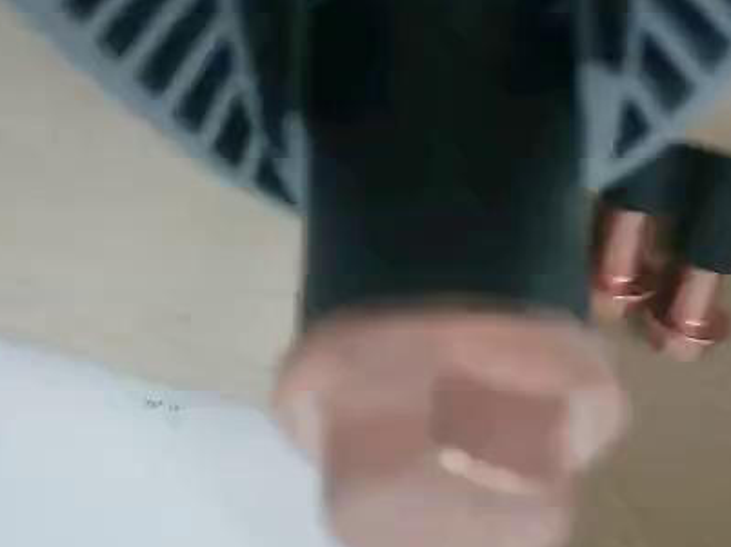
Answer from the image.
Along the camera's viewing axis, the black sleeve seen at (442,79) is 10.9 centimeters out.
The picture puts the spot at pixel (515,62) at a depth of 11.1 centimeters.
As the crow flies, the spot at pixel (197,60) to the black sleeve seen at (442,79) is 3.1 centimeters.
